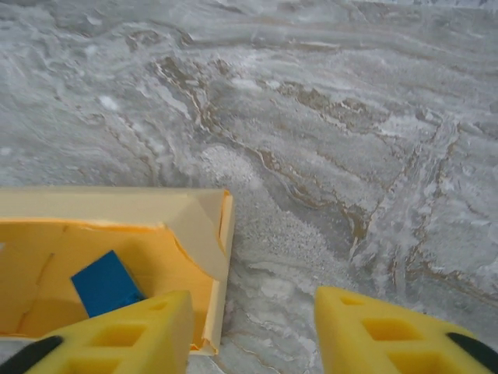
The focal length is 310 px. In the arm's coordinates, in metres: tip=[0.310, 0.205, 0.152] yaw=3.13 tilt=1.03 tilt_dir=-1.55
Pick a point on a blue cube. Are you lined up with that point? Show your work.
Blue cube: pixel (104, 283)
Going straight down, the gripper lands at: (266, 348)
Error right in the image ≈ -0.104 m
Error up in the image ≈ 0.037 m
Image right, in the arm's axes = (cos(yaw), sin(yaw)) = (cos(3.13), sin(3.13)) = (-1.000, 0.012)
Image up, in the arm's axes = (-sin(yaw), cos(yaw)) = (-0.012, -1.000)
Move = error right × image right + error up × image up = -0.104 × (-1.000, 0.012) + 0.037 × (-0.012, -1.000) = (0.104, -0.038) m
Goal = tip + move = (0.310, 0.205) + (0.104, -0.038) = (0.414, 0.167) m
Distance to move = √(0.104² + (-0.038)²) = 0.111 m
Lined up (within 0.02 m)? 0.111 ≥ 0.02, so no
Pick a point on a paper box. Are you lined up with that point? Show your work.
Paper box: pixel (47, 249)
Going straight down, the gripper lands at: (266, 348)
Error right in the image ≈ -0.178 m
Error up in the image ≈ 0.075 m
Image right, in the arm's axes = (cos(yaw), sin(yaw)) = (cos(3.13), sin(3.13)) = (-1.000, 0.012)
Image up, in the arm's axes = (-sin(yaw), cos(yaw)) = (-0.012, -1.000)
Move = error right × image right + error up × image up = -0.178 × (-1.000, 0.012) + 0.075 × (-0.012, -1.000) = (0.177, -0.077) m
Goal = tip + move = (0.310, 0.205) + (0.177, -0.077) = (0.487, 0.128) m
Distance to move = √(0.177² + (-0.077)²) = 0.193 m
Lined up (within 0.02 m)? 0.193 ≥ 0.02, so no
